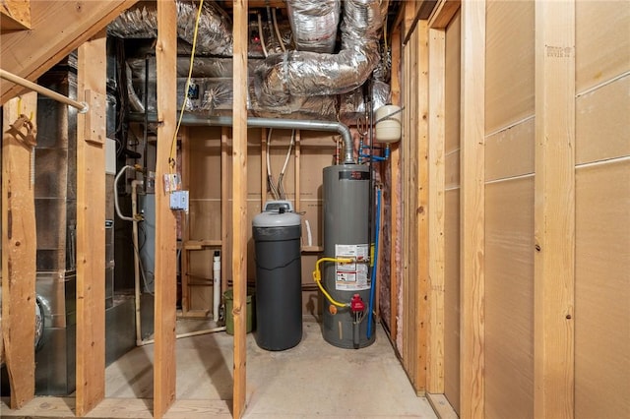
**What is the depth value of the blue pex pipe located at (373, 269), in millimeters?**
~2483 mm.

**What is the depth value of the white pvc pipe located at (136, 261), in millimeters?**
~2439 mm.

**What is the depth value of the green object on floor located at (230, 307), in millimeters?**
~2683 mm.

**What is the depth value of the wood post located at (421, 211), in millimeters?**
~1859 mm.

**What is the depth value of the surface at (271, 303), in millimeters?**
~2403 mm.

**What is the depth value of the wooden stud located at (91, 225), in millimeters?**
~1712 mm.

